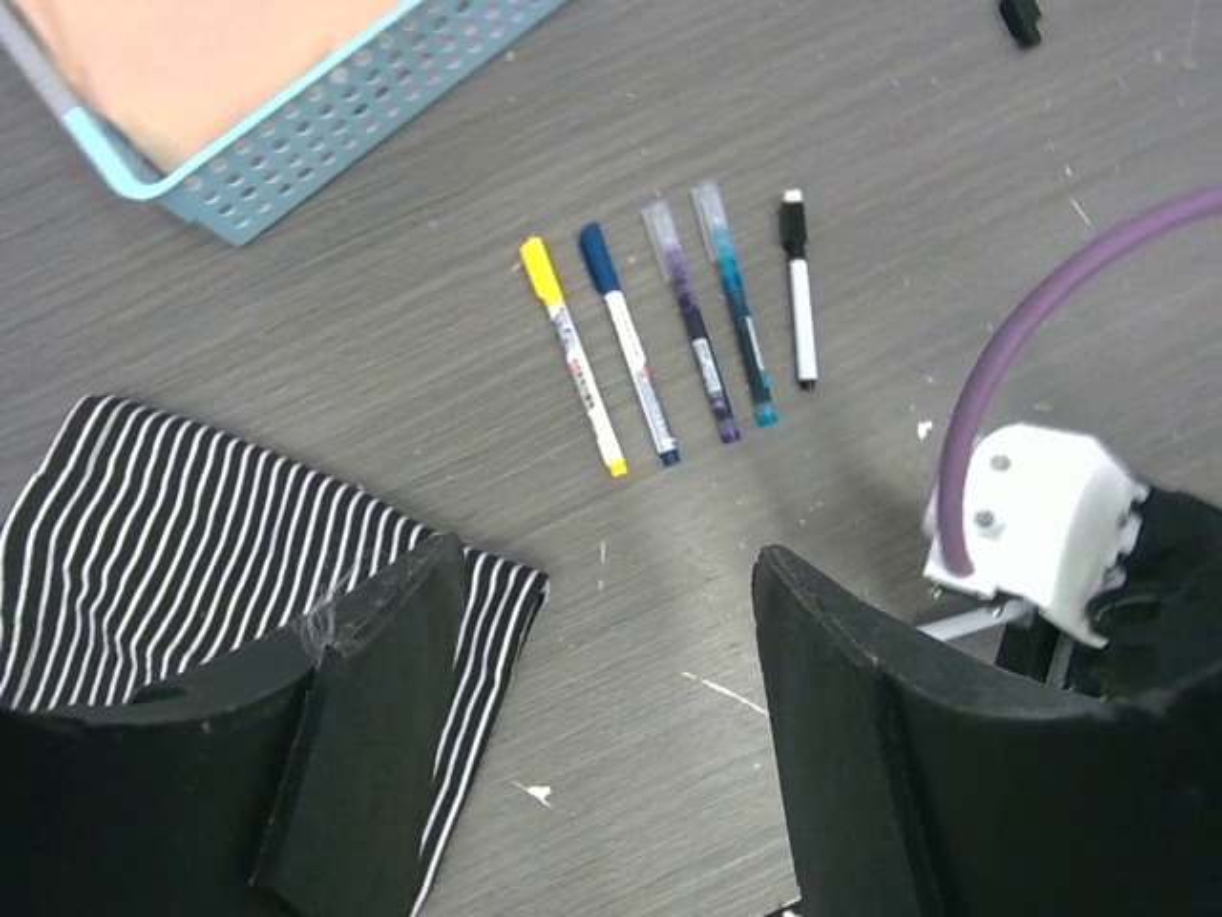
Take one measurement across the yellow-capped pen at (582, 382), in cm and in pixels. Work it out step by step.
Physical size ≈ 13.9 cm
Endpoints: (529, 240), (618, 476)
Size in the image = √((618 - 529)² + (476 - 240)²) = 252 px
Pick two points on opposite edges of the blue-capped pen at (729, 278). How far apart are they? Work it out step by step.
Physical size ≈ 14.2 cm
Endpoints: (702, 181), (771, 424)
Size in the image = √((771 - 702)² + (424 - 181)²) = 253 px
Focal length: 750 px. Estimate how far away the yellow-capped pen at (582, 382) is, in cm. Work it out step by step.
Distance from the camera = focal length × physical size / size in the image = 750 × 13.9 / 252 = 41.4 cm
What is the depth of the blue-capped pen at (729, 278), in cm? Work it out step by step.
Distance from the camera = focal length × physical size / size in the image = 750 × 14.2 / 253 = 42.1 cm
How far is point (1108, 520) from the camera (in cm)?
24.4
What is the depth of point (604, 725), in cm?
38.8
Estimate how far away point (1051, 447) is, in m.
0.234
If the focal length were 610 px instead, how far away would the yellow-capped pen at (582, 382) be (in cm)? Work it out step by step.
Distance from the camera = focal length × physical size / size in the image = 610 × 13.9 / 252 = 33.6 cm
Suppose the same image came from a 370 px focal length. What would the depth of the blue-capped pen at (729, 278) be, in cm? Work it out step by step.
Distance from the camera = focal length × physical size / size in the image = 370 × 14.2 / 253 = 20.8 cm
